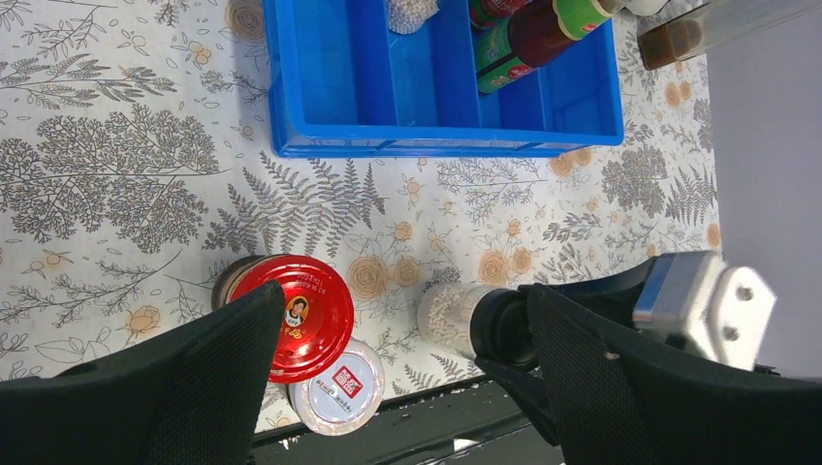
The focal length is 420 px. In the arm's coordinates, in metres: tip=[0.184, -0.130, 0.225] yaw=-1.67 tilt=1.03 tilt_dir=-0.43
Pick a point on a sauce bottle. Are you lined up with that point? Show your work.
Sauce bottle: pixel (549, 24)
Where the gripper would land if lowered straight down: (332, 281)
Offset right in the image ≈ 0.173 m
Offset up in the image ≈ 0.199 m
Image right, in the arm's axes = (cos(yaw), sin(yaw)) = (cos(-1.67), sin(-1.67)) = (-0.099, -0.995)
Image up, in the arm's axes = (-sin(yaw), cos(yaw)) = (0.995, -0.099)
Move = offset right · image right + offset up · image up = 0.173 · (-0.099, -0.995) + 0.199 · (0.995, -0.099) = (0.181, -0.192) m
New position = tip + move = (0.184, -0.130) + (0.181, -0.192) = (0.365, -0.322) m
Distance to move = √(0.181² + (-0.192)²) = 0.264 m
Lined up (within 0.02 m)? 0.264 ≥ 0.02, so no
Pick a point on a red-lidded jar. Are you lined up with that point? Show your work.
Red-lidded jar: pixel (318, 320)
Where the gripper would land if lowered straight down: (332, 281)
Offset right in the image ≈ -0.008 m
Offset up in the image ≈ -0.020 m
Image right, in the arm's axes = (cos(yaw), sin(yaw)) = (cos(-1.67), sin(-1.67)) = (-0.099, -0.995)
Image up, in the arm's axes = (-sin(yaw), cos(yaw)) = (0.995, -0.099)
Move = offset right · image right + offset up · image up = -0.008 · (-0.099, -0.995) + (-0.020) · (0.995, -0.099) = (-0.019, 0.010) m
New position = tip + move = (0.184, -0.130) + (-0.019, 0.010) = (0.165, -0.120) m
Distance to move = √((-0.019)² + 0.010²) = 0.021 m
Lined up (within 0.02 m)? 0.021 ≥ 0.02, so no
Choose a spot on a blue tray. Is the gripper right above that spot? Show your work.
Blue tray: pixel (375, 96)
Where the gripper would land if lowered straight down: (332, 281)
Offset right in the image ≈ 0.066 m
Offset up in the image ≈ 0.152 m
Image right, in the arm's axes = (cos(yaw), sin(yaw)) = (cos(-1.67), sin(-1.67)) = (-0.099, -0.995)
Image up, in the arm's axes = (-sin(yaw), cos(yaw)) = (0.995, -0.099)
Move = offset right · image right + offset up · image up = 0.066 · (-0.099, -0.995) + 0.152 · (0.995, -0.099) = (0.145, -0.081) m
New position = tip + move = (0.184, -0.130) + (0.145, -0.081) = (0.329, -0.211) m
Distance to move = √(0.145² + (-0.081)²) = 0.166 m
Lined up (within 0.02 m)? 0.166 ≥ 0.02, so no
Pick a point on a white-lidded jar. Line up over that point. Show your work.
White-lidded jar: pixel (334, 399)
Where the gripper would land if lowered straight down: (332, 281)
Offset right in the image ≈ 0.016 m
Offset up in the image ≈ -0.076 m
Image right, in the arm's axes = (cos(yaw), sin(yaw)) = (cos(-1.67), sin(-1.67)) = (-0.099, -0.995)
Image up, in the arm's axes = (-sin(yaw), cos(yaw)) = (0.995, -0.099)
Move = offset right · image right + offset up · image up = 0.016 · (-0.099, -0.995) + (-0.076) · (0.995, -0.099) = (-0.077, -0.008) m
New position = tip + move = (0.184, -0.130) + (-0.077, -0.008) = (0.107, -0.138) m
Distance to move = √((-0.077)² + (-0.008)²) = 0.077 m
Lined up to begin with (within 0.02 m)? 0.077 ≥ 0.02, so no
